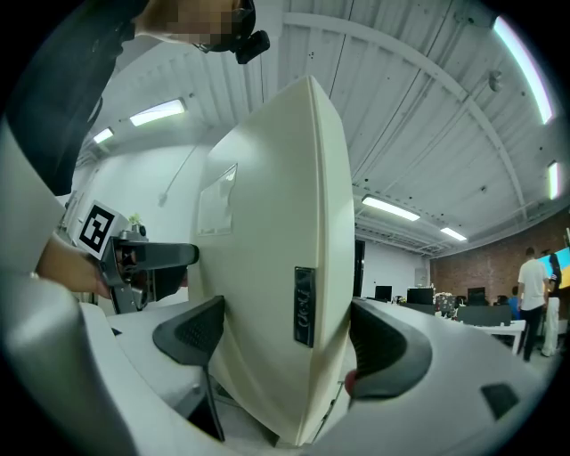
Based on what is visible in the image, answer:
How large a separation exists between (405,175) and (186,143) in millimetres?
3208

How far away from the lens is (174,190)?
3.789ft

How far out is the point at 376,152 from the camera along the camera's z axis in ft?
4.79

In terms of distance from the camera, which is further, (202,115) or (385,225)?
(385,225)

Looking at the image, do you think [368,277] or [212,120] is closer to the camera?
[212,120]

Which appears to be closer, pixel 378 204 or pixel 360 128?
pixel 360 128

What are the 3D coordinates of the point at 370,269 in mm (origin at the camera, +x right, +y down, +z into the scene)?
(2804, 1368, 3898)

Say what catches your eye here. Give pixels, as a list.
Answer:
- slab [280, 268]

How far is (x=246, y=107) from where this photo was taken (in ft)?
4.00

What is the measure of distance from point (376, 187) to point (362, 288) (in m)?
3.23

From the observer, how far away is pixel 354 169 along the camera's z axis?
185.0 centimetres

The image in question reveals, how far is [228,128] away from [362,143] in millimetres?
1786

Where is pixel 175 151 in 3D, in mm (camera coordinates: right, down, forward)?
(-1439, -1006, 1341)

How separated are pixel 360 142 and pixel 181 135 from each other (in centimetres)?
250.1

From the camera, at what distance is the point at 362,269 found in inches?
154.68

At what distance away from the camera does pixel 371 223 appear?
310.7 centimetres

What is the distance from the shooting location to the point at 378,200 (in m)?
1.74

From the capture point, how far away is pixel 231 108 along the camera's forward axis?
4.058 ft
